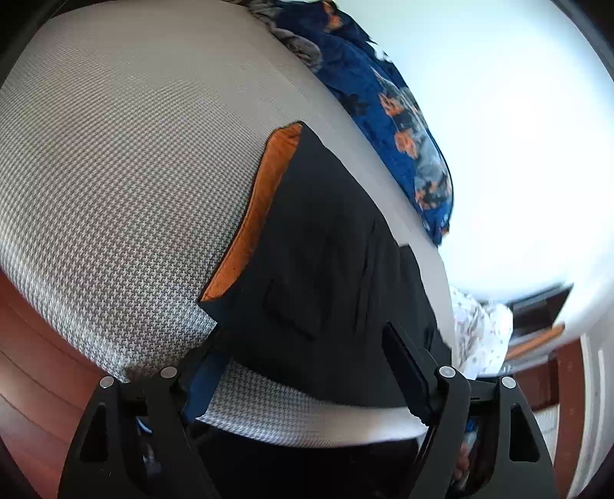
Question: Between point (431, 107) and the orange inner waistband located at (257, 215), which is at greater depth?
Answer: Point (431, 107).

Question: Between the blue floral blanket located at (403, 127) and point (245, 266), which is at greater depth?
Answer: The blue floral blanket located at (403, 127).

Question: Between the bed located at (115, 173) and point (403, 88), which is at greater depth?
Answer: Point (403, 88).

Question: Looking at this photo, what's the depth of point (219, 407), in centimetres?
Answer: About 9 cm.

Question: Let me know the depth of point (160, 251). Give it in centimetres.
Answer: About 10 cm.

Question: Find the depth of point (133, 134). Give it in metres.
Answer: About 0.09 m.

